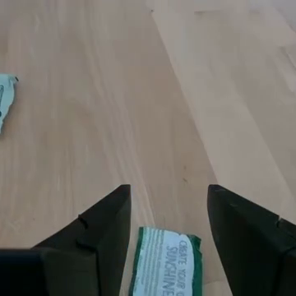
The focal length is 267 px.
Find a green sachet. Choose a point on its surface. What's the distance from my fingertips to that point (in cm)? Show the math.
Where the fingertips would meet: at (168, 196), depth ≈ 10.9 cm
Green sachet: at (165, 259), depth ≈ 14.5 cm
Ahead = object depth - fingertip depth = 14.5 - 10.9 = 3.6 cm
Right of the fingertips ≈ 0.2 cm
Down from the fingertips ≈ 4.1 cm
Total distance = sqrt(ahead^2 + right^2 + down^2) = sqrt(3.6^2 + 0.2^2 + 4.1^2) = 5.5 cm
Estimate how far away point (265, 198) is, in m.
0.172
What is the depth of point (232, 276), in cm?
8.4
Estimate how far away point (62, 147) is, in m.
0.183
